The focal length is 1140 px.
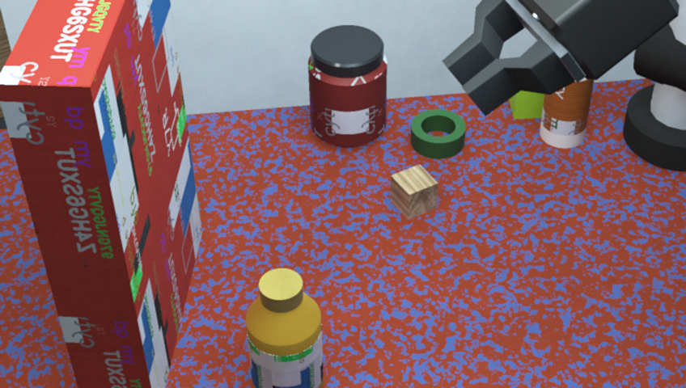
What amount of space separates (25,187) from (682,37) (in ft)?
1.863

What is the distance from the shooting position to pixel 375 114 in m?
1.042

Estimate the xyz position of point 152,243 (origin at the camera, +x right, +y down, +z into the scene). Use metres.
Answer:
(-0.133, 0.035, 0.795)

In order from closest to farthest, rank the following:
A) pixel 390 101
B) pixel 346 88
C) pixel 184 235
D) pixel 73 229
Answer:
pixel 73 229
pixel 184 235
pixel 346 88
pixel 390 101

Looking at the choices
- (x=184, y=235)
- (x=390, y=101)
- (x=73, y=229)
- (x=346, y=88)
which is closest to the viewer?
(x=73, y=229)

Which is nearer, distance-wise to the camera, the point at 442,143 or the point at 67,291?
the point at 67,291

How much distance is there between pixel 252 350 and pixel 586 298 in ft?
0.930

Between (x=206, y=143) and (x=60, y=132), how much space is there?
0.416 metres

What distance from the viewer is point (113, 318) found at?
0.761 m

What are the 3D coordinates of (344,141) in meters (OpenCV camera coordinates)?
(0.001, -0.049, 1.050)

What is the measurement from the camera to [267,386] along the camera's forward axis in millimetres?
818

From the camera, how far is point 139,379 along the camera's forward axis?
2.634 ft

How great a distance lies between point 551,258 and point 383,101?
0.713 feet

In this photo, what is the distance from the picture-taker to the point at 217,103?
1371 mm

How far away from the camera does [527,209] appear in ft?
3.263

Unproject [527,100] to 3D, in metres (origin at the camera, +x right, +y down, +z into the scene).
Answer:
(0.174, -0.088, 1.076)

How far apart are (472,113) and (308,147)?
0.164 meters

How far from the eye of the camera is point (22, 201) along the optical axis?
1.013 m

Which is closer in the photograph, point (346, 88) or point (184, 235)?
point (184, 235)

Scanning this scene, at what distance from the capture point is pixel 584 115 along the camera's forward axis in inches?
40.86

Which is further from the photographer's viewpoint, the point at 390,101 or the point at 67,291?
the point at 390,101

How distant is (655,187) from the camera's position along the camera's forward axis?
3.324ft

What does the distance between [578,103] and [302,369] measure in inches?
15.08
